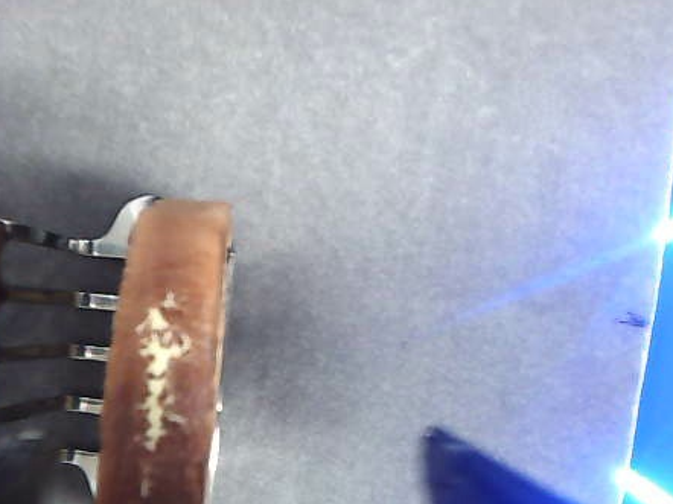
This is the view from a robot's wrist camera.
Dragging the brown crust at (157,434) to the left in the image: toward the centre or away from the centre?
Away from the centre
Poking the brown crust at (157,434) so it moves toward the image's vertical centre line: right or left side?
Left
